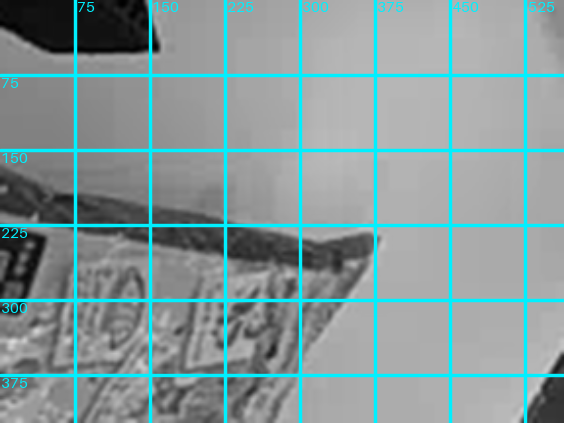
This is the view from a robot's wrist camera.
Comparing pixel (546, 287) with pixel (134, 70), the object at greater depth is pixel (546, 287).
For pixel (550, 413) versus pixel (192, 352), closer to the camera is pixel (192, 352).
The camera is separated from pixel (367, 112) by 432 millimeters.
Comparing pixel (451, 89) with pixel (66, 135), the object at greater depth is pixel (451, 89).
